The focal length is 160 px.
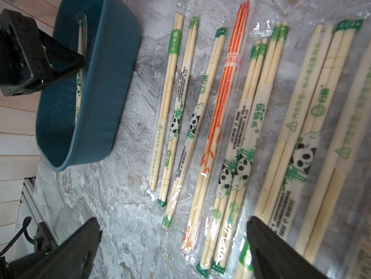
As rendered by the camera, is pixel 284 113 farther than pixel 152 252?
No

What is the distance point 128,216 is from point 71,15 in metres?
0.31

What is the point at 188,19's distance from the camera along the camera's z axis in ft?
0.61

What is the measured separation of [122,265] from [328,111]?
0.28 meters

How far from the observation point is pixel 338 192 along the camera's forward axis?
109 mm

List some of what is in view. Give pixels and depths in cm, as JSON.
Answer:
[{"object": "box", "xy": [96, 96], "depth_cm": 18.6}]

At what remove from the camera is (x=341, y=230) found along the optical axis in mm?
109

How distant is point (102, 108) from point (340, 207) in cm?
24.4

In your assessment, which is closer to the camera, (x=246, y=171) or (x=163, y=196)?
(x=246, y=171)

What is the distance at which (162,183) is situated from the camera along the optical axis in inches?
7.21

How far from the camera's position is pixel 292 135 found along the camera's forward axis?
0.12 m

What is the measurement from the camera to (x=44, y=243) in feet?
1.10

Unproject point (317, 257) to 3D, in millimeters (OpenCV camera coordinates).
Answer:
(90, 75, 113)

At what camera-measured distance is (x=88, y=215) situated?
26.7 cm

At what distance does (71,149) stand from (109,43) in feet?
0.42

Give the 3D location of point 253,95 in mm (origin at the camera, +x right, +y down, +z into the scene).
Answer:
(59, -36, 140)

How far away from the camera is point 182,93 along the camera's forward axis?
176 millimetres
